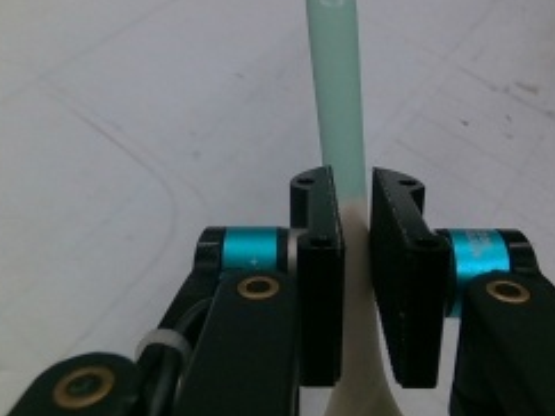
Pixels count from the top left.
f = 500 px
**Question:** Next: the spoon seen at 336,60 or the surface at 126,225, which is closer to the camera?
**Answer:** The closer one is the spoon seen at 336,60.

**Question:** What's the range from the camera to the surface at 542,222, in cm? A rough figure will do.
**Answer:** Somewhere near 18 cm.

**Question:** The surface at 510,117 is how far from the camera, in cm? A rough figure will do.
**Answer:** It's roughly 21 cm from the lens.

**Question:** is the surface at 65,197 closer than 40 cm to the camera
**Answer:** Yes.

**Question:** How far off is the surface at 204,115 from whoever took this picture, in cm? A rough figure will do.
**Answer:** 20 cm from the camera.

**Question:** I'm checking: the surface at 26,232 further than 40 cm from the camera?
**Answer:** No.

